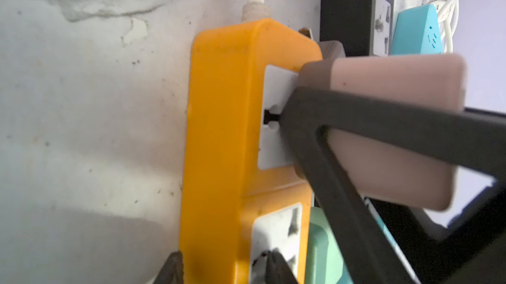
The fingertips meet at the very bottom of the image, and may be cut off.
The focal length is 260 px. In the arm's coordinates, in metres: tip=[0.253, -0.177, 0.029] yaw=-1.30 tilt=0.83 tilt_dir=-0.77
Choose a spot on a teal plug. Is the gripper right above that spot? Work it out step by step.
Teal plug: pixel (418, 39)
Spot straight below the gripper: (223, 271)
Gap right in the picture: about 0.287 m
Gap up in the picture: about 0.118 m
Picture right, in the arm's axes = (cos(yaw), sin(yaw)) = (cos(-1.30), sin(-1.30)) = (0.267, -0.964)
Picture up, in the arm's axes = (-sin(yaw), cos(yaw)) = (0.964, 0.267)
Move = gap right * picture right + gap up * picture up = 0.287 * (0.267, -0.964) + 0.118 * (0.964, 0.267) = (0.190, -0.245) m
New position = tip + move = (0.253, -0.177) + (0.190, -0.245) = (0.443, -0.422) m
Length of the move = sqrt(0.190^2 + (-0.245)^2) = 0.310 m
Lined up (within 0.02 m)? 0.310 >= 0.02, so no
